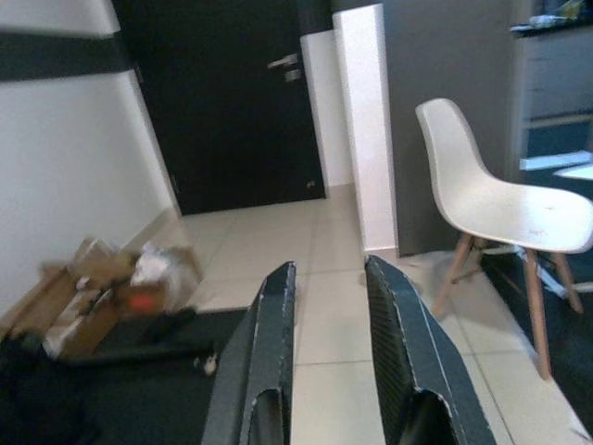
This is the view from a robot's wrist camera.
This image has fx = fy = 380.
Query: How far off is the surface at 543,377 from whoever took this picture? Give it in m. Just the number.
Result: 0.903
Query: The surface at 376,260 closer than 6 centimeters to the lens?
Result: no
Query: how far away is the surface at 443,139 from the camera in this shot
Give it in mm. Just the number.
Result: 978
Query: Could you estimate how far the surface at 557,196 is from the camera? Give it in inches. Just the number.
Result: 37.3
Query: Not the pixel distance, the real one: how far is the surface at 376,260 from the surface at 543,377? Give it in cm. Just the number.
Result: 104.2
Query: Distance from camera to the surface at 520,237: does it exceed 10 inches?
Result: yes
